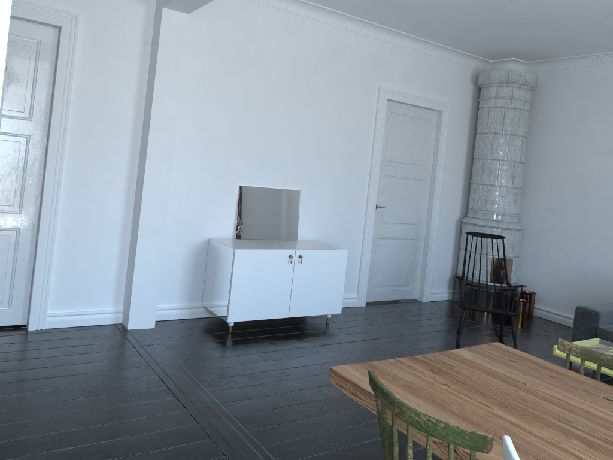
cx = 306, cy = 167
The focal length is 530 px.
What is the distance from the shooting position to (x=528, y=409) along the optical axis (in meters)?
1.81

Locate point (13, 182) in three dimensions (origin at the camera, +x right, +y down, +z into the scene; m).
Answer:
(-2.23, 0.12, 4.01)

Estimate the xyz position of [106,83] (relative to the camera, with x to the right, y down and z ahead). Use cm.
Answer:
(-163, -68, 429)

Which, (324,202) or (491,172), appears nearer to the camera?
(324,202)

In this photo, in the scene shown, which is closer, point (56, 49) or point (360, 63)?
point (56, 49)

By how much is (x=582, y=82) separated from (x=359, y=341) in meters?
4.02

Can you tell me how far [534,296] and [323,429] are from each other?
4215mm

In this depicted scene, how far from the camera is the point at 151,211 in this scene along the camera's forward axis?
4.35 m

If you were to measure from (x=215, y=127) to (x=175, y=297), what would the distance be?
62.1 inches

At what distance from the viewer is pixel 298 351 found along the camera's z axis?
13.9 feet

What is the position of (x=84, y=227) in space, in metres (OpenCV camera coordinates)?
(-1.79, 0.49, 4.26)

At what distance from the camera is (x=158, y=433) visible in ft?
9.03

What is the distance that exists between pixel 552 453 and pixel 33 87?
4043mm

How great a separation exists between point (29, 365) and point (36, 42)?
234 centimetres

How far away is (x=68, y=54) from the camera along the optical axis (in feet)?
13.4

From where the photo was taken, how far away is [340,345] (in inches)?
177

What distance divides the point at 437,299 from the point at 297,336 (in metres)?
2.65

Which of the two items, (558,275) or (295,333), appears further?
(558,275)

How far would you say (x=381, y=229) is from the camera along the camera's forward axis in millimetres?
6109

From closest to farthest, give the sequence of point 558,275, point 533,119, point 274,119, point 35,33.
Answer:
point 35,33
point 274,119
point 558,275
point 533,119

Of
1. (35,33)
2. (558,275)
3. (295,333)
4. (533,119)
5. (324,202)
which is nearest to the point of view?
(35,33)

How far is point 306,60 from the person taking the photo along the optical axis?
5353 mm

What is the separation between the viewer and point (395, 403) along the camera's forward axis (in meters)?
1.53
